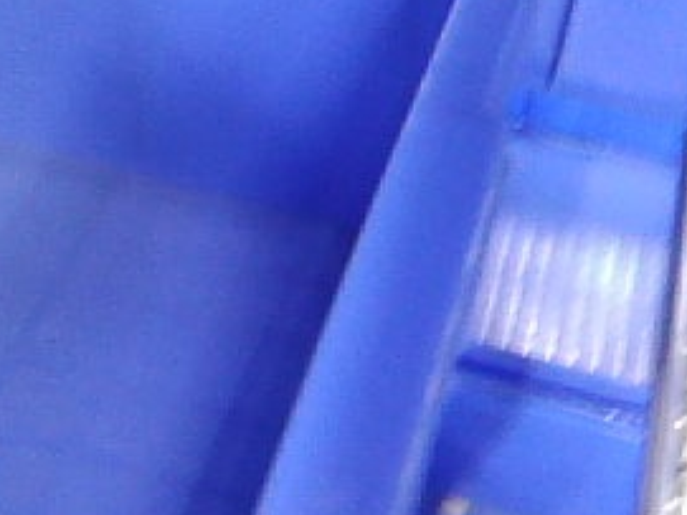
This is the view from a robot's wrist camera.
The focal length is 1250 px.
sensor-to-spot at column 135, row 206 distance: 46 cm
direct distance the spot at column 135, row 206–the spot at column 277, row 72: 8 cm
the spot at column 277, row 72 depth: 42 cm
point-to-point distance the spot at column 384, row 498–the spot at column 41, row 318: 24 cm
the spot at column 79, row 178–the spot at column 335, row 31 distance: 13 cm
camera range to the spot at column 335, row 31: 40 cm
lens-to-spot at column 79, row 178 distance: 47 cm
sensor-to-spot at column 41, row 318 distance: 43 cm
